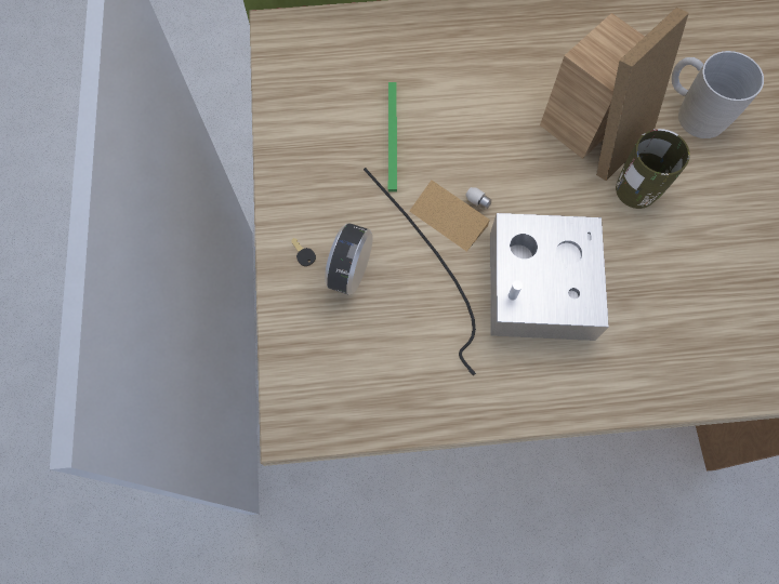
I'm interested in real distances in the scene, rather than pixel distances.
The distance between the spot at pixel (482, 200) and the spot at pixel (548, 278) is 0.15 meters.
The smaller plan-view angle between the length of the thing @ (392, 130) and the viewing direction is 0°.
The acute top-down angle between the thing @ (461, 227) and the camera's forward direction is 51°.
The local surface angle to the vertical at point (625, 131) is 11°.
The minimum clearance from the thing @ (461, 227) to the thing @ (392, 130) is 0.03 meters.
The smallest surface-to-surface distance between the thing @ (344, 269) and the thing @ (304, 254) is 0.03 meters.
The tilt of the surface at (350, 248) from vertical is 86°.
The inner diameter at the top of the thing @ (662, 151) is 0.06 meters.
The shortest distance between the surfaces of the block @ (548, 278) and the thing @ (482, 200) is 0.03 meters.
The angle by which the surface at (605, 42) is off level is 0°.
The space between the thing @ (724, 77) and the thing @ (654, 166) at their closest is 0.09 meters.
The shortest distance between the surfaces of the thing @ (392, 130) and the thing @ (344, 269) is 0.09 meters.
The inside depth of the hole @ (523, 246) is 0.03 meters.
